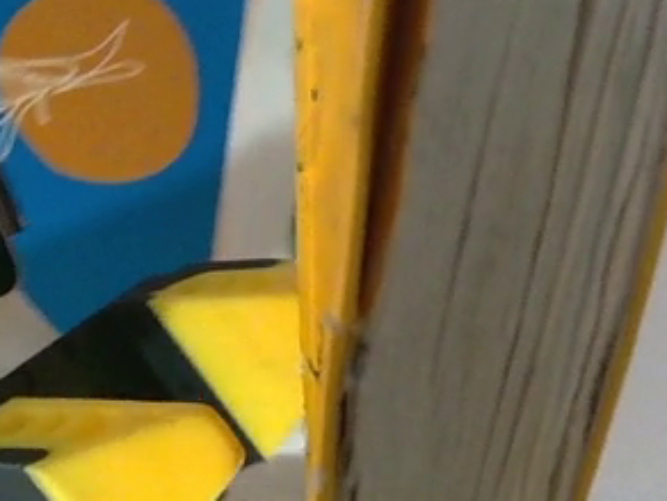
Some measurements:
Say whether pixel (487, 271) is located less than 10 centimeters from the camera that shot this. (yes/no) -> yes
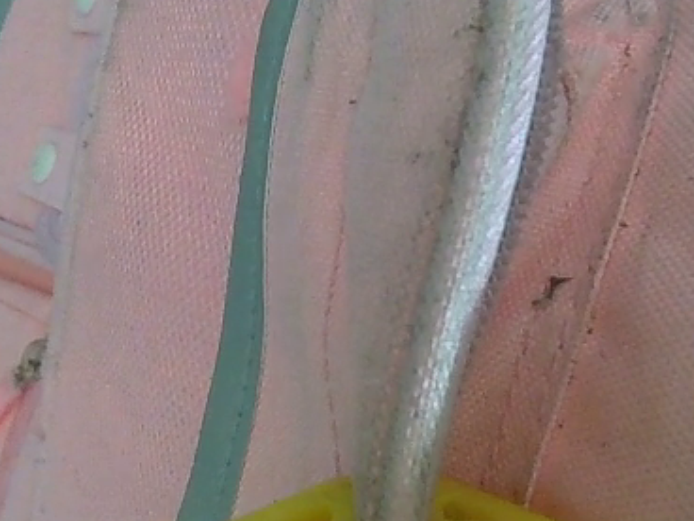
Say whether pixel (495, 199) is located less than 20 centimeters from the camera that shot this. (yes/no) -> yes
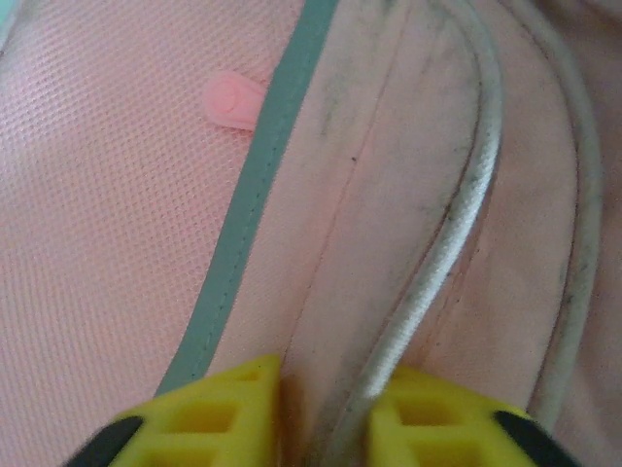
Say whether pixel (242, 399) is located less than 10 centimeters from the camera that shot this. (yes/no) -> yes
